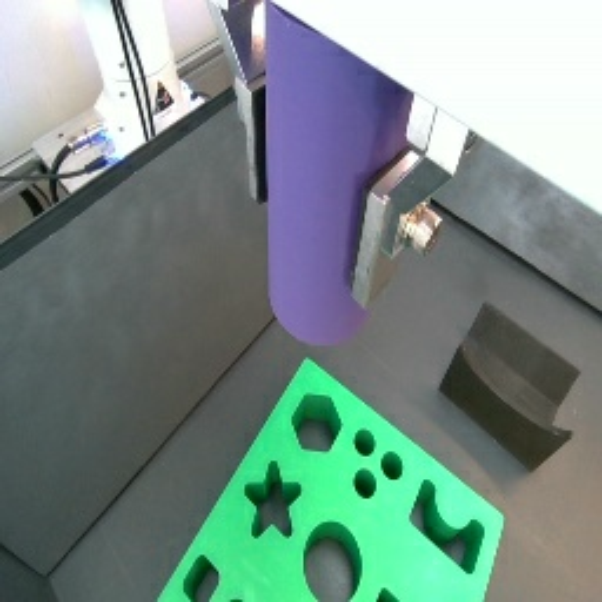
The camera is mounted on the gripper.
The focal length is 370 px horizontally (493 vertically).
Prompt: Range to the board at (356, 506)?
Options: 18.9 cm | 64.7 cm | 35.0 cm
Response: 35.0 cm

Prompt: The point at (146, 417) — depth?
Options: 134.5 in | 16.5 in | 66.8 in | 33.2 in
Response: 16.5 in

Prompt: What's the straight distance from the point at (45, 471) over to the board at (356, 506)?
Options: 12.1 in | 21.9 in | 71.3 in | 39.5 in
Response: 12.1 in

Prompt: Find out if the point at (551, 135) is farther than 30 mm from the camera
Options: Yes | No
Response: Yes

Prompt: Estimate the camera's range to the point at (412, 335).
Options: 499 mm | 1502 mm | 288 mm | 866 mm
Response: 499 mm

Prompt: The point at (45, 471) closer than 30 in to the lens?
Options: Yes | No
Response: Yes

